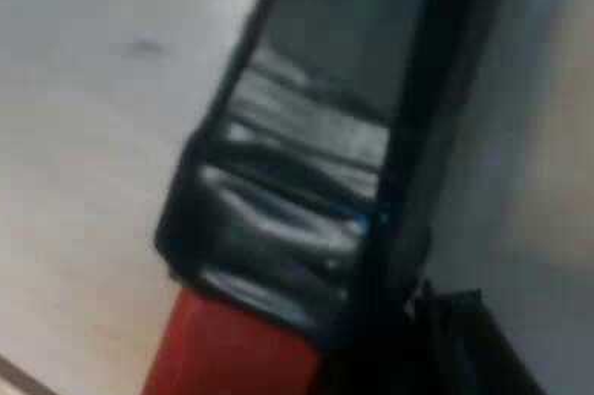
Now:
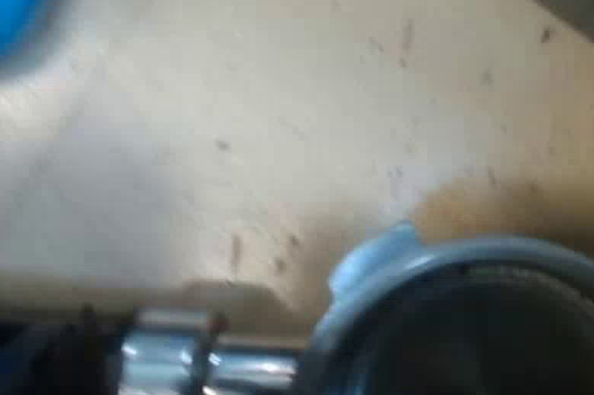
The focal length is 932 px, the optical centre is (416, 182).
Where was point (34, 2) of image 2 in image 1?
out of view
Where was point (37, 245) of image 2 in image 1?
out of view
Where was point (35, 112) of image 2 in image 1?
out of view
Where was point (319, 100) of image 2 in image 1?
out of view
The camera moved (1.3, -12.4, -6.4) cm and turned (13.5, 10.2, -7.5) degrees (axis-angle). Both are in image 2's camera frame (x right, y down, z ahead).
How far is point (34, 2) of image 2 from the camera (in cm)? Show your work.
Match in image 1: out of view, so can't triangulate
Depth ≈ 16.8 cm
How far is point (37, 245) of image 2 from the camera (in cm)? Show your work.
Match in image 1: out of view, so can't triangulate
Depth ≈ 17.7 cm
